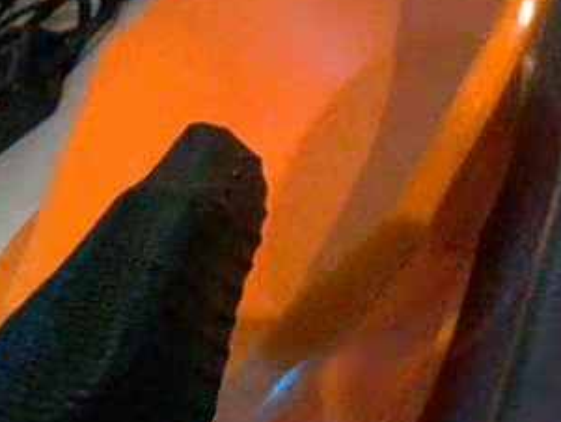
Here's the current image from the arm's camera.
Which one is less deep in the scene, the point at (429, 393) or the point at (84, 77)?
the point at (429, 393)

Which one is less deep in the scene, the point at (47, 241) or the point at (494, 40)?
the point at (494, 40)

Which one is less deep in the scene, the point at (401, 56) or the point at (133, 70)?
the point at (401, 56)

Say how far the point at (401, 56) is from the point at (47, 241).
4.1in

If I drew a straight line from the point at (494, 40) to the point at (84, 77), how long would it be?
14.1in

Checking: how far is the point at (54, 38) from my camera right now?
18.0in

